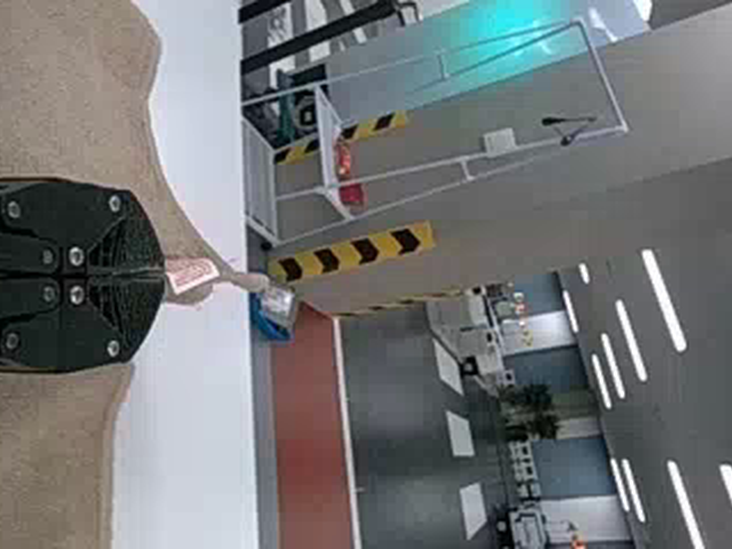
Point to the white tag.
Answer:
(191, 275)

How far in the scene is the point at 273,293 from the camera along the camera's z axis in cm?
212.9

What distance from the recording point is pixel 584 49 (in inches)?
87.73

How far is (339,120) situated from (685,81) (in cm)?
141.7

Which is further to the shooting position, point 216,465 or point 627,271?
point 627,271

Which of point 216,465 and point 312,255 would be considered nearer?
point 216,465

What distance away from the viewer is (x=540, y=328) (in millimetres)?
12744

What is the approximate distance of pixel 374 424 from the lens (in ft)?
11.252

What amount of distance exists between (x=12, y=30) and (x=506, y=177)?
6.627 ft

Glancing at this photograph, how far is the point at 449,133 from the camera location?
2282 millimetres

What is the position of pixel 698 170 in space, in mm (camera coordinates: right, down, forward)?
(1223, -385, 1913)

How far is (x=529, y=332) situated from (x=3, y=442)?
13395mm

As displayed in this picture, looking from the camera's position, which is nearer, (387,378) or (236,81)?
(236,81)

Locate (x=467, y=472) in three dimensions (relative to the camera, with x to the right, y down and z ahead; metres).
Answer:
(1.323, 2.609, 6.644)

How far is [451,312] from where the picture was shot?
685.8 cm

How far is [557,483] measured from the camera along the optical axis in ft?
40.948

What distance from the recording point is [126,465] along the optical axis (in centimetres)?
30.1

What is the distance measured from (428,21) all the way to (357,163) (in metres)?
0.847
